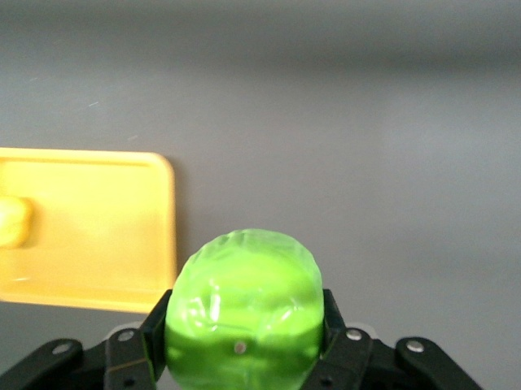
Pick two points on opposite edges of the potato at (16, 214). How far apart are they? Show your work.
Actual span ≈ 8.2 cm
Edges: (16, 197), (16, 247)
Apparent span = 247 - 197 = 50 px
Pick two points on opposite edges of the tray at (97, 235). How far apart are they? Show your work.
Actual span ≈ 25.7 cm
Edges: (15, 228), (175, 234)
Apparent span = √((175 - 15)² + (234 - 228)²) = 160 px
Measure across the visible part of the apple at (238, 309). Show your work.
Actual span ≈ 6.1 cm
Edges: (168, 309), (323, 309)
Apparent span = 323 - 168 = 155 px
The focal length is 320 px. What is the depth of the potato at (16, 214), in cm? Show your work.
Distance = focal length · actual span / apparent span = 320 · 8.2 / 50 = 52.5 cm
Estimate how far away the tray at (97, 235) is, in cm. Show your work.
Distance = focal length · actual span / apparent span = 320 · 25.7 / 160 = 51.4 cm
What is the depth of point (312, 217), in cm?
49.8
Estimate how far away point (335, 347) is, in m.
0.10
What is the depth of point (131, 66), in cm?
48.0
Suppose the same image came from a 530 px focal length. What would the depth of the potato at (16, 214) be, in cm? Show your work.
Distance = focal length · actual span / apparent span = 530 · 8.2 / 50 = 86.9 cm
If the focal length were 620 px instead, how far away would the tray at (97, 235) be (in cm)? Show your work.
Distance = focal length · actual span / apparent span = 620 · 25.7 / 160 = 99.6 cm
